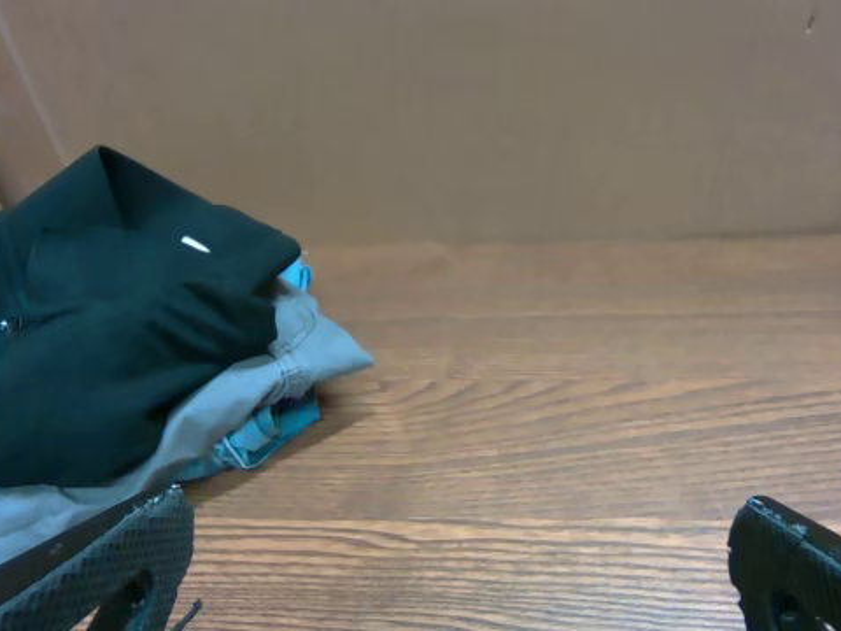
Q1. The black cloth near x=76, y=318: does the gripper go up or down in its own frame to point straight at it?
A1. down

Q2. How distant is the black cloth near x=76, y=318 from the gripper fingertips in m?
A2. about 0.278 m

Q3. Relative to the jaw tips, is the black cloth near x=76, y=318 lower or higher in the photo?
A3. higher

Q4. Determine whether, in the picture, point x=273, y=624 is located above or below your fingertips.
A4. below

